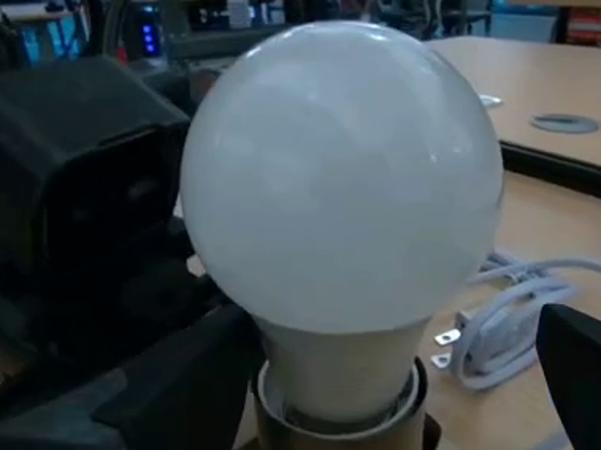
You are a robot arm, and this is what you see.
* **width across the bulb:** 5 cm.
